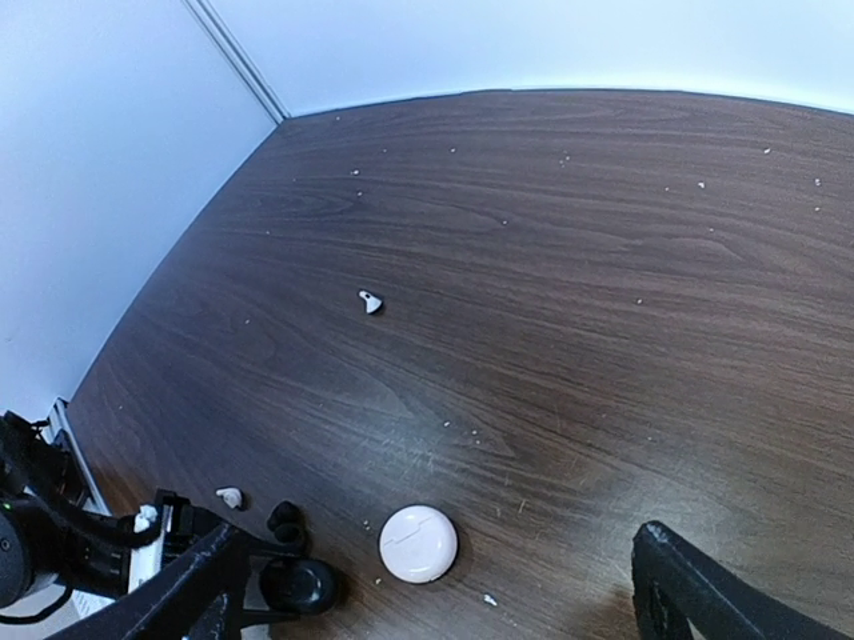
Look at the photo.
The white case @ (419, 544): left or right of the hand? left
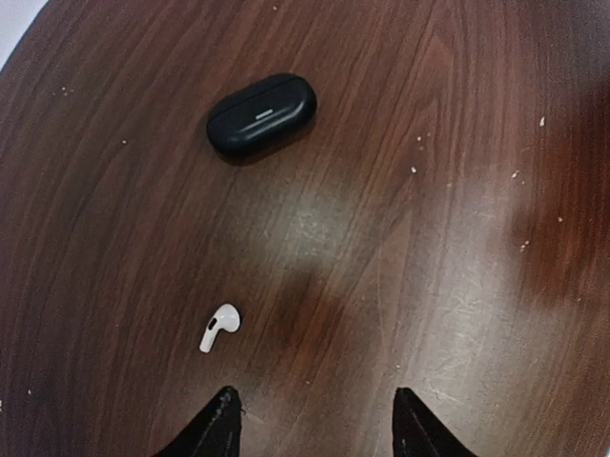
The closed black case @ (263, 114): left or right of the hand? left
